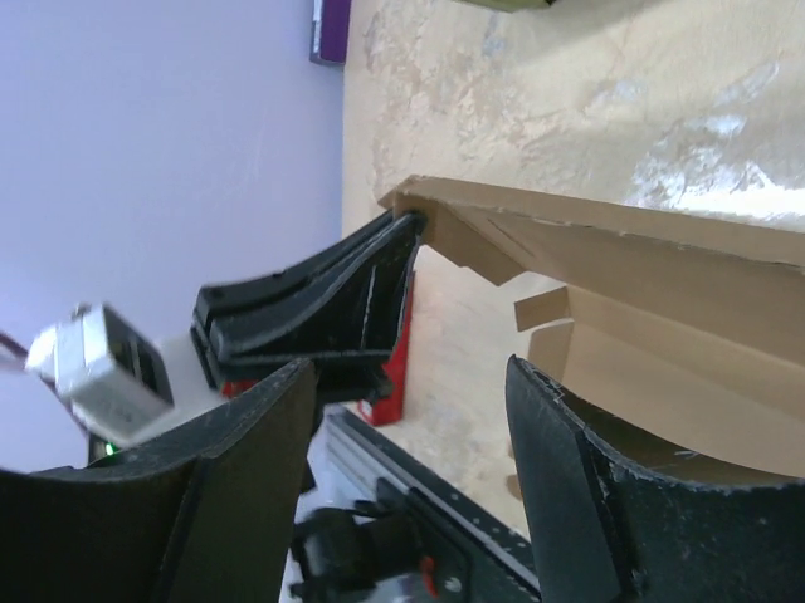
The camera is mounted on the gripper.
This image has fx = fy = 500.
lateral delta fingertips to the cardboard at (672, 327)
(Unit: centimeters) A rough figure will do.
right 15

Measured only along the gripper's pointing direction, how far away from the fingertips is the cardboard at (672, 327)? (Unit: centimeters) A rough figure will do. Just the number.
9

